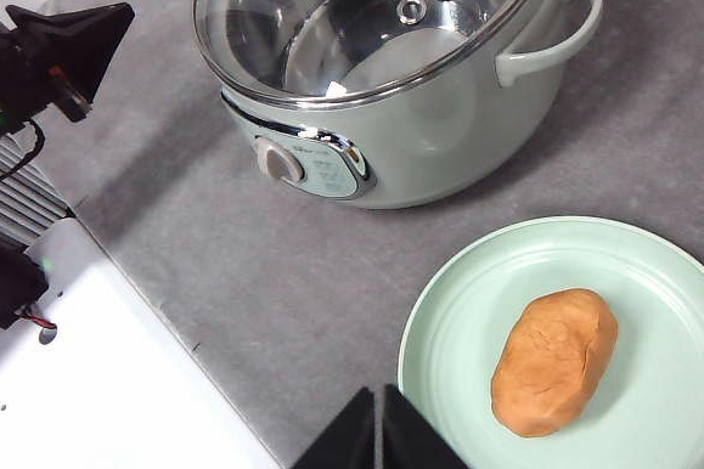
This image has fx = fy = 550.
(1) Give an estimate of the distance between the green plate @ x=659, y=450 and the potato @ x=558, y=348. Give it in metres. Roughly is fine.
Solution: 0.08 m
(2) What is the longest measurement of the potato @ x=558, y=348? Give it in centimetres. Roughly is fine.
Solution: It's about 9 cm long.
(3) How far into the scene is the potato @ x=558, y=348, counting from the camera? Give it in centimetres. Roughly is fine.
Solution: 30 cm.
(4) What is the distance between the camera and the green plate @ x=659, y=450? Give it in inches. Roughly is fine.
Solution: Maybe 12 in.
